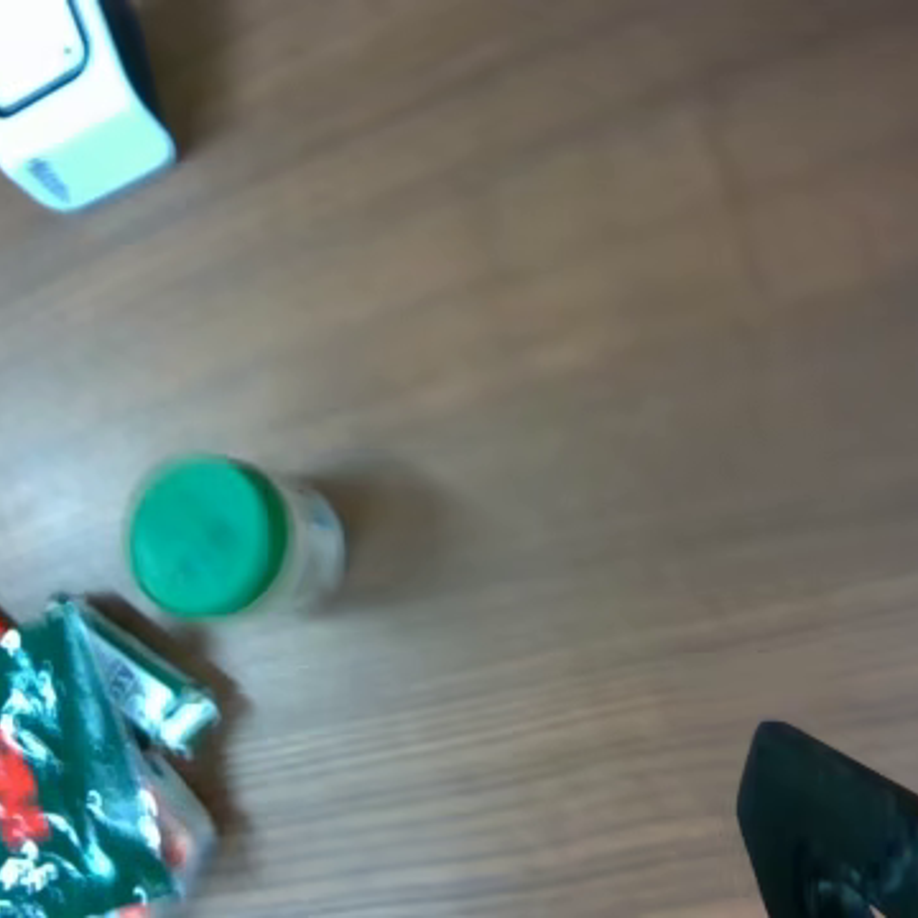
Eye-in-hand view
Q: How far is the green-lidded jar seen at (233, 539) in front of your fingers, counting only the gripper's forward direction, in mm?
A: Still 205 mm.
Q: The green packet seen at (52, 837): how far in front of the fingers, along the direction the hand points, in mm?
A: Something like 199 mm.
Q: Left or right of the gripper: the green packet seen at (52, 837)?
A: Left, I think.
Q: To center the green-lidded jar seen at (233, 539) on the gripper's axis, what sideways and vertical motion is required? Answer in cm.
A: It's 4.3 cm to the left and 9.0 cm down.
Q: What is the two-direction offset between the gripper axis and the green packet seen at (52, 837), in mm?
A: Aligning the claw with the green packet seen at (52, 837) in the gripper frame takes 135 mm to the left and 247 mm down.
